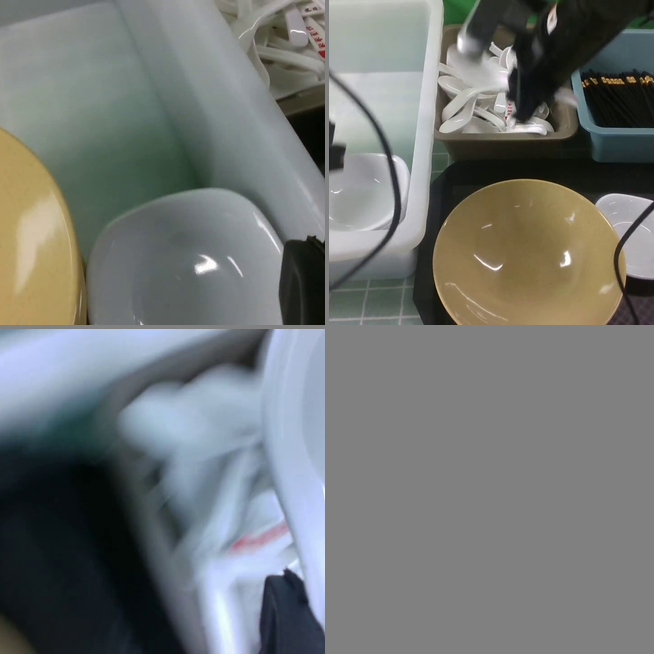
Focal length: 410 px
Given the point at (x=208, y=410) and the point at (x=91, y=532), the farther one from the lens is the point at (x=91, y=532).
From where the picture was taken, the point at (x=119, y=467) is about 242 millimeters away.
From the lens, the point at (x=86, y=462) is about 263 millimeters away.
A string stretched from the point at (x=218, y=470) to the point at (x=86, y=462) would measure 85 millimeters.
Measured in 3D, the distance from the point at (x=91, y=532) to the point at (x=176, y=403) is 106 millimeters.
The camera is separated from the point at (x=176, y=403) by 233 millimeters.
